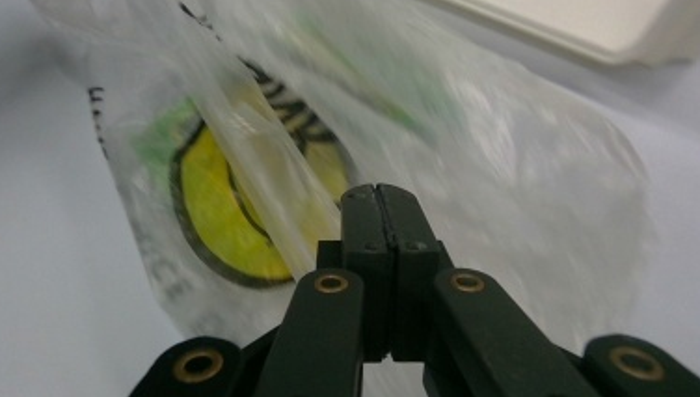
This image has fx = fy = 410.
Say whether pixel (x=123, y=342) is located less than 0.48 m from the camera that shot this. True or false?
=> true
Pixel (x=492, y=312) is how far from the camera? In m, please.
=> around 0.063 m
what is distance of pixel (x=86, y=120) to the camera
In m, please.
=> around 0.275 m
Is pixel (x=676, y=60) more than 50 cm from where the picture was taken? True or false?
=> false
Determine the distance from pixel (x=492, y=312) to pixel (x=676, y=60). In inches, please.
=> around 9.4 in
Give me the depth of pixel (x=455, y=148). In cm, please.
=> around 19.0 cm
